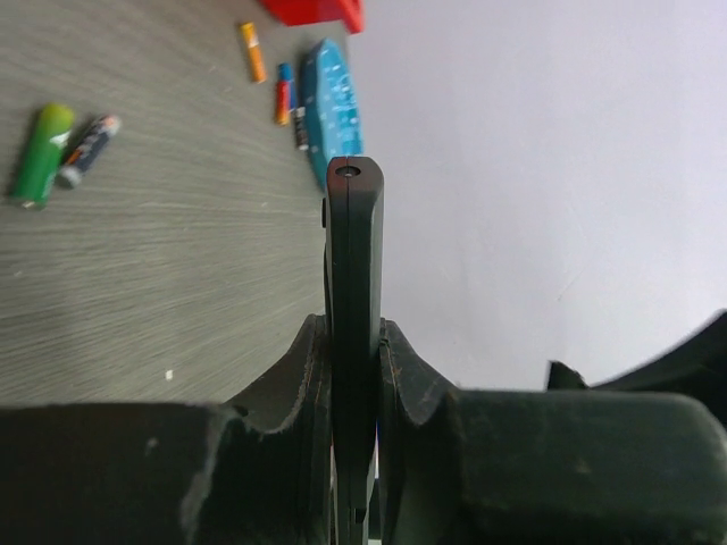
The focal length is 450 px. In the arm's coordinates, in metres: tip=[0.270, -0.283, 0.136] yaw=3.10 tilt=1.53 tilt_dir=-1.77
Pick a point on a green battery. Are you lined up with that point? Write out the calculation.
Green battery: at (41, 161)
Where the gripper would land, going straight down: (62, 359)
Offset right in the picture: about -0.046 m
Offset up in the picture: about 0.058 m
Picture right, in the arm's axes = (cos(yaw), sin(yaw)) = (cos(3.10), sin(3.10)) = (-0.999, 0.042)
Picture up, in the arm's axes = (-sin(yaw), cos(yaw)) = (-0.042, -0.999)
Move = offset right * picture right + offset up * picture up = -0.046 * (-0.999, 0.042) + 0.058 * (-0.042, -0.999) = (0.044, -0.060) m
New position = tip + move = (0.270, -0.283) + (0.044, -0.060) = (0.314, -0.343) m
Length of the move = sqrt(0.044^2 + (-0.060)^2) = 0.074 m
Lined up (within 0.02 m)? 0.074 >= 0.02, so no
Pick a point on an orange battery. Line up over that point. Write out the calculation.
Orange battery: at (248, 31)
Where the gripper would land, going straight down: (62, 359)
Offset right in the picture: about 0.039 m
Offset up in the picture: about 0.276 m
Picture right, in the arm's axes = (cos(yaw), sin(yaw)) = (cos(3.10), sin(3.10)) = (-0.999, 0.042)
Picture up, in the arm's axes = (-sin(yaw), cos(yaw)) = (-0.042, -0.999)
Move = offset right * picture right + offset up * picture up = 0.039 * (-0.999, 0.042) + 0.276 * (-0.042, -0.999) = (-0.051, -0.274) m
New position = tip + move = (0.270, -0.283) + (-0.051, -0.274) = (0.219, -0.557) m
Length of the move = sqrt((-0.051)^2 + (-0.274)^2) = 0.279 m
Already lined up (within 0.02 m)? 0.279 >= 0.02, so no
